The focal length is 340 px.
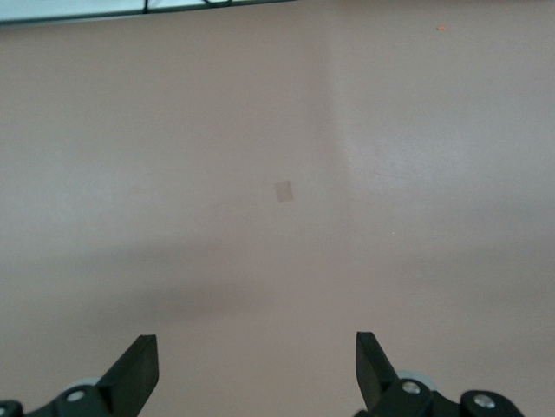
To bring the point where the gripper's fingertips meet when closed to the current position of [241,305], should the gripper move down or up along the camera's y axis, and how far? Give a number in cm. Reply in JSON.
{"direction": "down", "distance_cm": 8.1}

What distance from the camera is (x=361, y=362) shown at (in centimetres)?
14.2

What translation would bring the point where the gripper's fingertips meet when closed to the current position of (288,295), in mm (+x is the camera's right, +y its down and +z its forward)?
(23, 66, 352)

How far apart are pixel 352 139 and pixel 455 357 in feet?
1.236

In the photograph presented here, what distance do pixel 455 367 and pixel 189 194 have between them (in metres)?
0.495

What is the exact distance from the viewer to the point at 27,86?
0.501 metres

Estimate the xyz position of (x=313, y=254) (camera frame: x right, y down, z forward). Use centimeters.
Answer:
(5.1, 6.4, 51.4)

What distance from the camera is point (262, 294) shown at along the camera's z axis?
1.693 feet

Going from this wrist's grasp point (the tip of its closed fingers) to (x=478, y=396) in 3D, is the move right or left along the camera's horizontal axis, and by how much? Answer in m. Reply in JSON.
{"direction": "right", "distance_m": 0.068}

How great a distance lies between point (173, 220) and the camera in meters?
0.511

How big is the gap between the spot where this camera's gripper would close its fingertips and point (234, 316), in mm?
371

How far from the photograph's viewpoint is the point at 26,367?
1.699 ft

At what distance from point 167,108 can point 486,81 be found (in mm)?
486

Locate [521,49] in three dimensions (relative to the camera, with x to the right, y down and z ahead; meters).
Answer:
(0.367, -0.246, 0.507)

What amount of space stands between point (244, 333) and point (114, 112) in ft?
1.278

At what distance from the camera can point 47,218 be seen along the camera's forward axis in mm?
509

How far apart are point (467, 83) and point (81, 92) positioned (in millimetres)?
585

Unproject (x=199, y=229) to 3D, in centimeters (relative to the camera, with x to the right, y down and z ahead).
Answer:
(-12.2, 2.7, 51.1)

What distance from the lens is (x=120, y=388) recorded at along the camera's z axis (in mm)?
116

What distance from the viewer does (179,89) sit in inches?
19.82

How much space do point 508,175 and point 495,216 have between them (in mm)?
67

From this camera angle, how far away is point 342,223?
513mm
